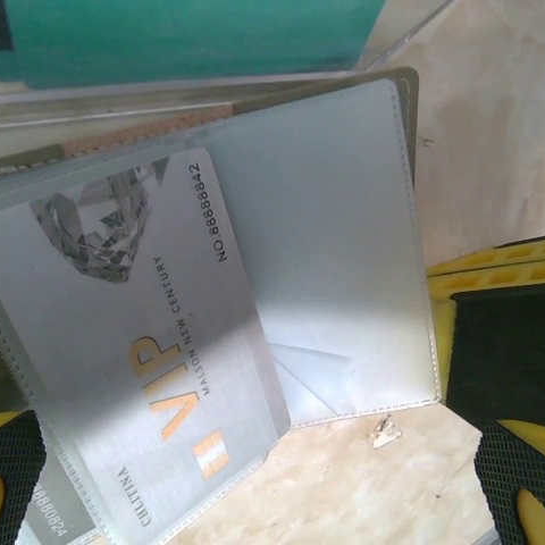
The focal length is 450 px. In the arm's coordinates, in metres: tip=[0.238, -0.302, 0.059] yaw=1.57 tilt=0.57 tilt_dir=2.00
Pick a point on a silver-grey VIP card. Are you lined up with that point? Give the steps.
Silver-grey VIP card: pixel (128, 342)
Going straight down, the gripper lands at: (212, 391)
Offset right in the image ≈ -0.020 m
Offset up in the image ≈ 0.017 m
Image right, in the arm's axes = (cos(yaw), sin(yaw)) = (cos(1.57), sin(1.57)) = (0.001, 1.000)
Image up, in the arm's axes = (-sin(yaw), cos(yaw)) = (-1.000, 0.001)
Move = offset right · image right + offset up · image up = -0.020 · (0.001, 1.000) + 0.017 · (-1.000, 0.001) = (-0.017, -0.020) m
Goal = tip + move = (0.238, -0.302) + (-0.017, -0.020) = (0.221, -0.322) m
Distance to move = √((-0.017)² + (-0.020)²) = 0.026 m
Lined up (within 0.02 m)? 0.026 ≥ 0.02, so no
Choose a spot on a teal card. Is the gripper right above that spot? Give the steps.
Teal card: pixel (174, 39)
Going straight down, the gripper lands at: (212, 391)
Offset right in the image ≈ -0.005 m
Offset up in the image ≈ 0.083 m
Image right, in the arm's axes = (cos(yaw), sin(yaw)) = (cos(1.57), sin(1.57)) = (0.001, 1.000)
Image up, in the arm's axes = (-sin(yaw), cos(yaw)) = (-1.000, 0.001)
Move = offset right · image right + offset up · image up = -0.005 · (0.001, 1.000) + 0.083 · (-1.000, 0.001) = (-0.083, -0.005) m
Goal = tip + move = (0.238, -0.302) + (-0.083, -0.005) = (0.155, -0.307) m
Distance to move = √((-0.083)² + (-0.005)²) = 0.083 m
Lined up (within 0.02 m)? 0.083 ≥ 0.02, so no
